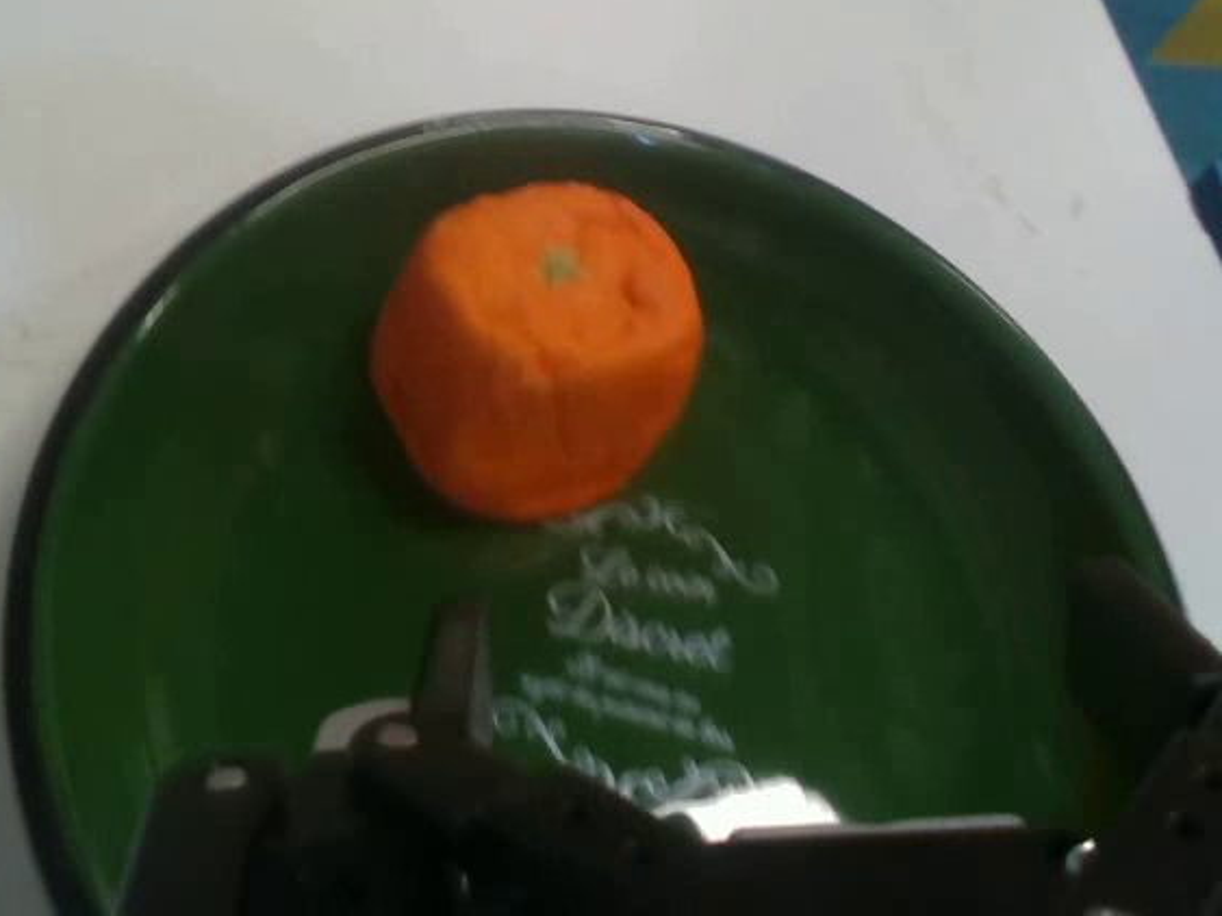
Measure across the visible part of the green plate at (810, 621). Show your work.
Actual span ≈ 22.1 cm
Edges: (18, 537), (1108, 444)
Span in the image = √((1108 − 18)² + (537 − 444)²) = 1094 px
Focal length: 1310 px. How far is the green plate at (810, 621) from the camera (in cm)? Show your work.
Distance = focal length × actual span / span in the image = 1310 × 22.1 / 1094 = 26.5 cm
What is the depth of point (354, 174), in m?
0.283
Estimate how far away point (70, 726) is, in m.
0.212
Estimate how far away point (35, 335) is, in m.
0.270
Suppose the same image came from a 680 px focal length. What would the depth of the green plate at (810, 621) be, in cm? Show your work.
Distance = focal length × actual span / span in the image = 680 × 22.1 / 1094 = 13.7 cm
